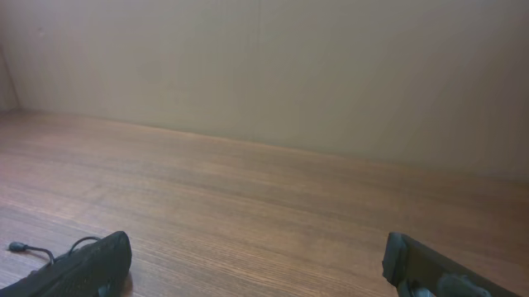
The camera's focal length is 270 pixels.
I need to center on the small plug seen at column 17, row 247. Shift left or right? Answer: Left
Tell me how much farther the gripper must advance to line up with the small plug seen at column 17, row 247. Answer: 17.8 cm
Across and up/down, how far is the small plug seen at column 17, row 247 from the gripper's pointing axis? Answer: 30.8 cm to the left; 18.1 cm down
